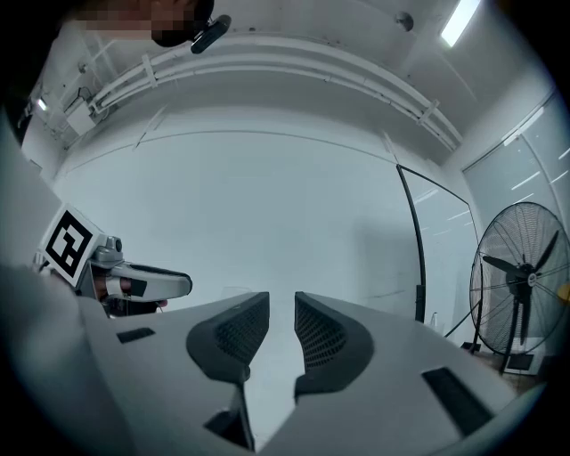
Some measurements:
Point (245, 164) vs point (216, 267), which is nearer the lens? Of point (245, 164) and point (216, 267), the one in front from the camera's view is point (216, 267).
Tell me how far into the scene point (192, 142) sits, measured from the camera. The camera is separated from point (192, 142) by 32 in.
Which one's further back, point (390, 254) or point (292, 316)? Of point (390, 254) and point (292, 316), the more distant from the viewpoint is point (390, 254).
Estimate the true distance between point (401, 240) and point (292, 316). Point (401, 240) and point (292, 316) sit about 34 in from each other.
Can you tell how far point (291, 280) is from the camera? Point (291, 280) is at a depth of 24 in.
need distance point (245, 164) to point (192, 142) From point (245, 164) to point (192, 142) it is 21 in.
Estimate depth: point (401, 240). Along the camera's viewing axis, point (401, 240) is 30 in out.
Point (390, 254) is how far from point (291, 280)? The distance from point (291, 280) to point (390, 254) is 26 in.
